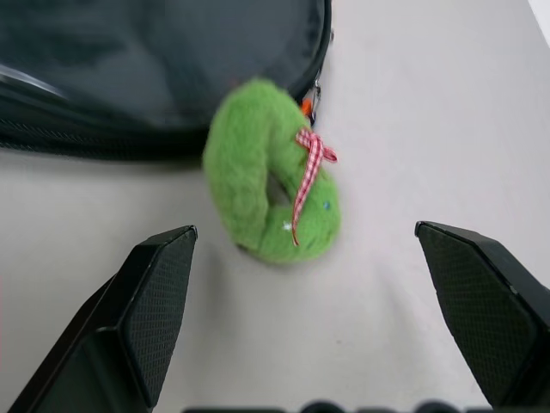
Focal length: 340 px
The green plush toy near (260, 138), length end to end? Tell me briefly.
Maybe 7.4 centimetres.
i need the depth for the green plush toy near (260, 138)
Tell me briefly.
12.4 centimetres.
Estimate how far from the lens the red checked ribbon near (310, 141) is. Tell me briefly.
Roughly 14.0 centimetres.
